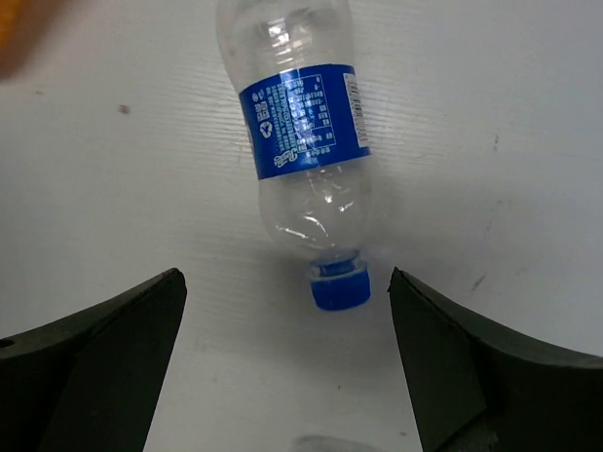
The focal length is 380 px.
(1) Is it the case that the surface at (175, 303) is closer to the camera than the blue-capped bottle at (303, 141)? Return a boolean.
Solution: true
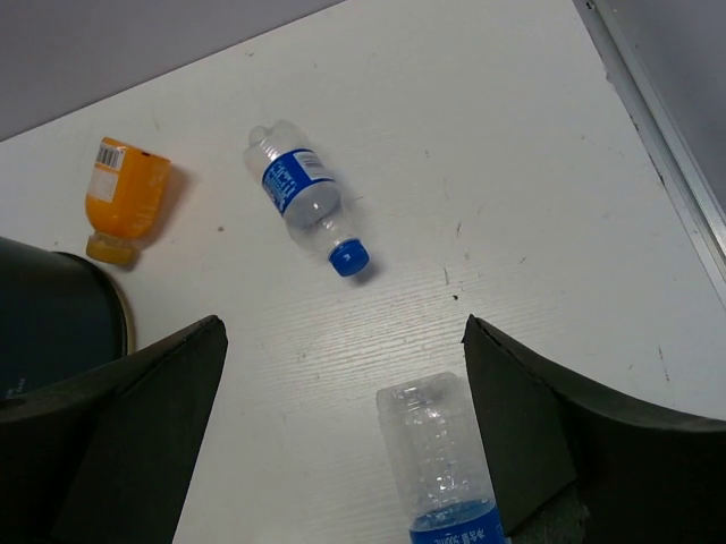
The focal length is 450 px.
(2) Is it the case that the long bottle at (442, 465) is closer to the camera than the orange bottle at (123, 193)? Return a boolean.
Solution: true
